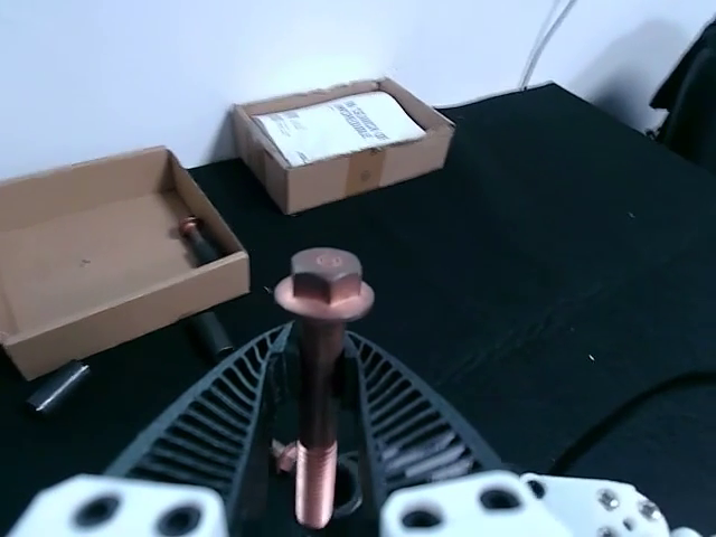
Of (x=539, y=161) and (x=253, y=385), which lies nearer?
(x=253, y=385)

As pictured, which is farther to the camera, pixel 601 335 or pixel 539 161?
pixel 539 161

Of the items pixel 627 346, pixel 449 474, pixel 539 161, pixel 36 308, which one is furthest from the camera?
pixel 539 161

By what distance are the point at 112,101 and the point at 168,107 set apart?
1.47 inches

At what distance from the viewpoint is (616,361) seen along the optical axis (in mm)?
329

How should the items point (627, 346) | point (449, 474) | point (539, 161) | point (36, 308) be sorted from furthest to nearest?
point (539, 161), point (627, 346), point (36, 308), point (449, 474)

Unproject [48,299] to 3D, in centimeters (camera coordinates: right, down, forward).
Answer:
(-14.6, 1.8, 25.0)

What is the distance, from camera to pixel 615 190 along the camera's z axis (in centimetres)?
45.4

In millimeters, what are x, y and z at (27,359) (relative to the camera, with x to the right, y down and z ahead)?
(-142, 43, 226)

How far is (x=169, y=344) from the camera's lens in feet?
0.854

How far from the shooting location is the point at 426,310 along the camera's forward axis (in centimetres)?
32.7

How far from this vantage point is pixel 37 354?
0.226 m

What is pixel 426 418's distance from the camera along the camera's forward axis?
0.283 feet

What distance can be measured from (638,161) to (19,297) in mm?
517

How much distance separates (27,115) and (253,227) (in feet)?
0.460

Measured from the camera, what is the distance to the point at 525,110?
524 millimetres

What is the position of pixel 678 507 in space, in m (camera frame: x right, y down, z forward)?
(0.177, 0.131, 0.270)

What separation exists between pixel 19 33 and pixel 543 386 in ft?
1.131

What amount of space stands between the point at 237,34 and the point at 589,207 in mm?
310

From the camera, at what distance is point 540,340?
33.0 cm

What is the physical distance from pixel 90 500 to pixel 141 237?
0.770ft

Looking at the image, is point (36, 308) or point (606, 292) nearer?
point (36, 308)

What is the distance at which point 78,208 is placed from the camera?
0.284 metres
